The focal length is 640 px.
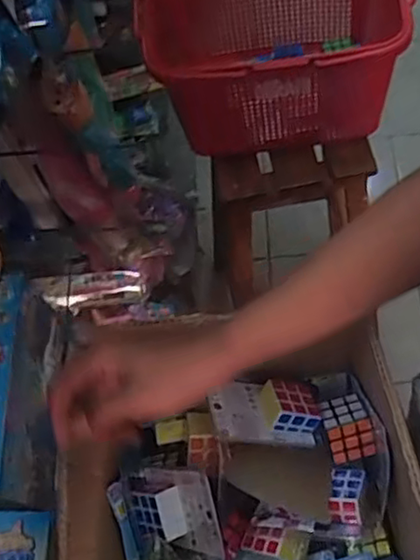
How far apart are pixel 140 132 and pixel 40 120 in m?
0.666

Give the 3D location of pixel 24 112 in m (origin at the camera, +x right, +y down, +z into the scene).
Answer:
(-0.294, -0.268, 1.099)

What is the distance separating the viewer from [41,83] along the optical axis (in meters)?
1.106

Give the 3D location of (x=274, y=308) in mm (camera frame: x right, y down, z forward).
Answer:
(54, 24, 511)

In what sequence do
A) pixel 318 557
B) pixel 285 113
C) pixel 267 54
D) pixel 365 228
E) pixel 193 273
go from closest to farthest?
pixel 365 228 < pixel 318 557 < pixel 285 113 < pixel 267 54 < pixel 193 273

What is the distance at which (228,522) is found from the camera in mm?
711

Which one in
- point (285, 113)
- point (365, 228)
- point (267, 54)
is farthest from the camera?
point (267, 54)

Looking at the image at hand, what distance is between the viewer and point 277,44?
3.933 feet

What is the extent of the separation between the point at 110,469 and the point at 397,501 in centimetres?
28.6

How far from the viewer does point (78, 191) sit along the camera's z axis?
1.270m

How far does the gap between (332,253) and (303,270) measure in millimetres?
27

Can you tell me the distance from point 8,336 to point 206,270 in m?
0.991

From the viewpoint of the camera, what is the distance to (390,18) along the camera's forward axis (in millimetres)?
1049

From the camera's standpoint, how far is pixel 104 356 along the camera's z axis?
521 mm

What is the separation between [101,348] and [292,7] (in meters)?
0.842

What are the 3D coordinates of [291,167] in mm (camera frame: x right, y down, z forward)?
(143, -190, 1100)

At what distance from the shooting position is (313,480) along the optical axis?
649mm

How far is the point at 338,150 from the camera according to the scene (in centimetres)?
107.7

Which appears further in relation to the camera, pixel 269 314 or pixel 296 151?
pixel 296 151

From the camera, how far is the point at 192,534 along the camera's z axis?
0.673m

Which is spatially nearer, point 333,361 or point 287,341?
point 287,341

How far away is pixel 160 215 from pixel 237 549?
105.8 centimetres

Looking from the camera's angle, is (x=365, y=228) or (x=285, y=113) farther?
(x=285, y=113)
